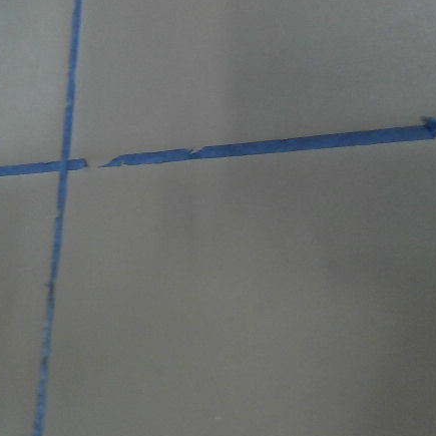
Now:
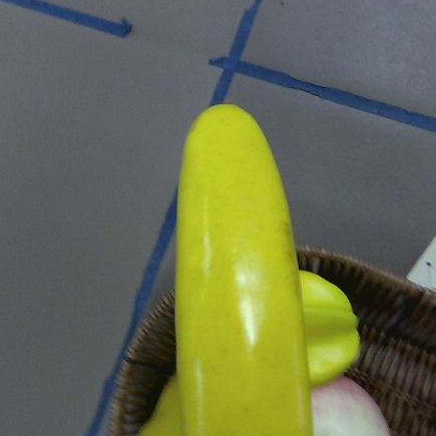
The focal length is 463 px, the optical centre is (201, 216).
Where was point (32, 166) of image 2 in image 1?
[384, 327]
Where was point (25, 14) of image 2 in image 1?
[294, 156]
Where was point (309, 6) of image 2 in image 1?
out of view
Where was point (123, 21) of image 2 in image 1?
[427, 120]
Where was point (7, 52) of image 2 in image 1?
[291, 204]
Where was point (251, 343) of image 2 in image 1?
out of view
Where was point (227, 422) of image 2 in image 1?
out of view
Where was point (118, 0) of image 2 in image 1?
[404, 98]
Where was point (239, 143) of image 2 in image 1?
out of view
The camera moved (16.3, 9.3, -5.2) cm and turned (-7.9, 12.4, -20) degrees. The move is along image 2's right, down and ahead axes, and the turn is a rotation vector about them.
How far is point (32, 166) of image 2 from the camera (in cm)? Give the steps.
Match in image 1: (384, 327)
Lens distortion: small
With the camera's turn undone = (384, 327) rotated by (7.9, -12.4, 20) degrees = (240, 293)
Shift in x = 240 - 32 = 208 px
Pixels from centre = 240 - 201 = 39 px
Depth = (focal length * move right - pixels from centre * move ahead) / shift = (463 * 16.3 - 39 * (-5.2)) / 208 = (7546.9 - (-202.8)) / 208 = 7749.7 / 208 = 37.3 cm
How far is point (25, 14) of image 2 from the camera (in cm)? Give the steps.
Match in image 1: (294, 156)
Lens distortion: small
With the camera's turn undone = (294, 156) rotated by (7.9, -12.4, 20) degrees = (221, 111)
Shift in x = 221 - 25 = 196 px
Pixels from centre = 221 - 201 = 20 px
Depth = (focal length * move right - pixels from centre * move ahead) / shift = (463 * 16.3 - 20 * (-5.2)) / 196 = (7546.9 - (-104)) / 196 = 7650.9 / 196 = 39.0 cm
